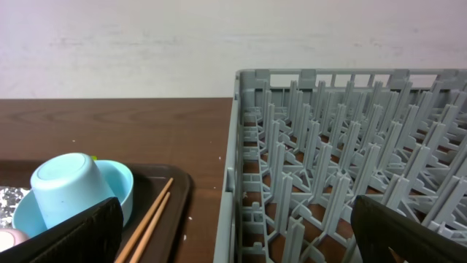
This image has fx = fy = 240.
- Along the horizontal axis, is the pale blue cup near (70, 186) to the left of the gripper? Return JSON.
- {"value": true}
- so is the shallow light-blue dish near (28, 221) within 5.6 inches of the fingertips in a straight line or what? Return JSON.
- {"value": false}
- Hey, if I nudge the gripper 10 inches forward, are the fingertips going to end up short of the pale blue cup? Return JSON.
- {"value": false}
